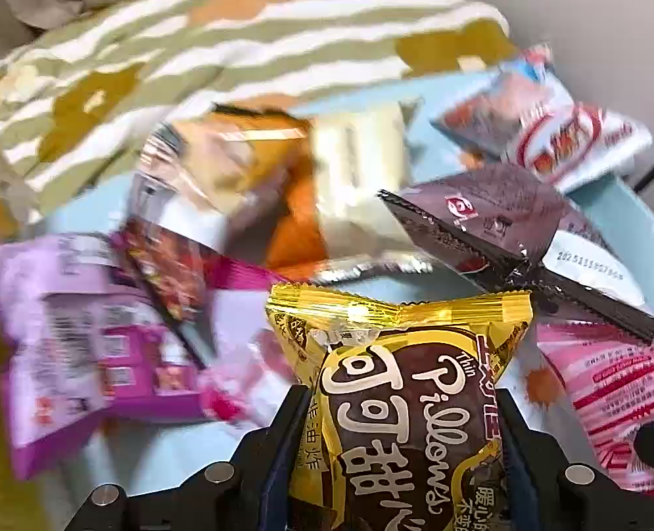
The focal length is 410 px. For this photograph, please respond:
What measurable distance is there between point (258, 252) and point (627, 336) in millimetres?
181

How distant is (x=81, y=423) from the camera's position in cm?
14.0

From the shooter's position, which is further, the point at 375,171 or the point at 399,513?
the point at 375,171

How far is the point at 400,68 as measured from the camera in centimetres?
62.6

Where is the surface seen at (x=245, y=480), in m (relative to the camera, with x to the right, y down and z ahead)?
(-0.019, 0.044, 0.075)

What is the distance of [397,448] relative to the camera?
8.3 centimetres

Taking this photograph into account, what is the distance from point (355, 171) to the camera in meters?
0.207

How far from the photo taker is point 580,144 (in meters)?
0.205

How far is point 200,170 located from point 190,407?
115 mm

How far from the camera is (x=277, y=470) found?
0.258ft

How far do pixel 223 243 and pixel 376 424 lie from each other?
0.135m

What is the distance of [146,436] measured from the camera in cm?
19.4

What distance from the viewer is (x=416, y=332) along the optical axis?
0.099m

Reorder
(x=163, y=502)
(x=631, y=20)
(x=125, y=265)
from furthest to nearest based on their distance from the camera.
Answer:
(x=631, y=20) > (x=125, y=265) > (x=163, y=502)

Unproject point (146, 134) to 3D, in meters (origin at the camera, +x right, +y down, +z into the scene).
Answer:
(-0.293, -0.208, 0.576)

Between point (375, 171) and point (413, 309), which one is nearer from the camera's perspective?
point (413, 309)

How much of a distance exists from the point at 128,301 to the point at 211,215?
58mm

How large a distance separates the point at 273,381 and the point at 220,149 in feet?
0.366

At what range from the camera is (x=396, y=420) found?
0.086m

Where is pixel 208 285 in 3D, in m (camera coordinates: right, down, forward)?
(-0.059, 0.009, 0.194)

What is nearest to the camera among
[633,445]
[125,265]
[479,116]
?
[633,445]

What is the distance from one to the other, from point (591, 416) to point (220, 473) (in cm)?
13.1
